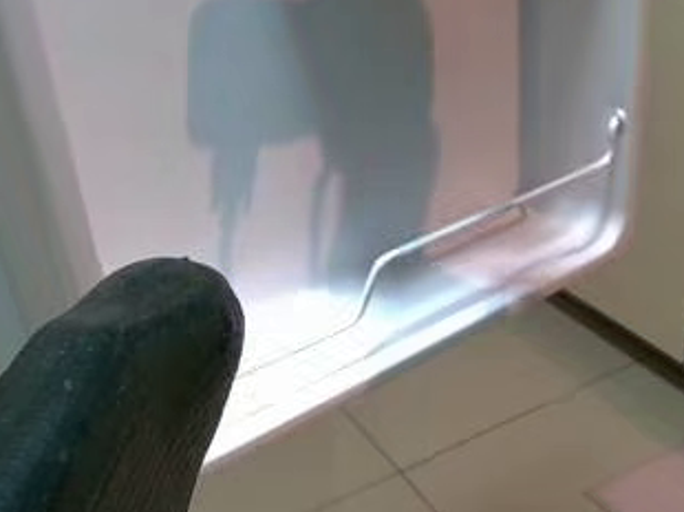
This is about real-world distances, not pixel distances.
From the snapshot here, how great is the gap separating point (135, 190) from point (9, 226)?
0.053 meters

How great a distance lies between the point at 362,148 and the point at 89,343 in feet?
1.153

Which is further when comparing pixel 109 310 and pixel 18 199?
pixel 18 199

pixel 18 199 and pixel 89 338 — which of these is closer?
pixel 89 338

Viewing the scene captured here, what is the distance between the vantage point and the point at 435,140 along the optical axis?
17.26 inches

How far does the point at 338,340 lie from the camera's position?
1.373ft

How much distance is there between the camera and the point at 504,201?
1.558ft

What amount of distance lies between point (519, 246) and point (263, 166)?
15.4 cm

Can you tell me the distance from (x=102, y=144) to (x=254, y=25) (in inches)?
3.03

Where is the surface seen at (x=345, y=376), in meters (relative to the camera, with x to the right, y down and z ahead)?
(0.003, 0.053, 0.401)

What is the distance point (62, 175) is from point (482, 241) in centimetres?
22.9

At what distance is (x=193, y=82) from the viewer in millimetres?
370

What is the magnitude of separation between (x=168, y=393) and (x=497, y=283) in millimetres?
382

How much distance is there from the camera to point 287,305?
0.429 m

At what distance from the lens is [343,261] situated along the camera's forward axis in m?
0.439

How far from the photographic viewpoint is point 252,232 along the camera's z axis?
409 mm

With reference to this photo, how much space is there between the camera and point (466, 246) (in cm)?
47.2

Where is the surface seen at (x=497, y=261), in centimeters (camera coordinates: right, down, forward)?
(8.2, 0.3, 46.7)

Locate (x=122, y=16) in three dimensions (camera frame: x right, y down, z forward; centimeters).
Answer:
(-8.2, -9.0, 34.8)

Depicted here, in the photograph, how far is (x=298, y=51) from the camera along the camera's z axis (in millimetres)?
386
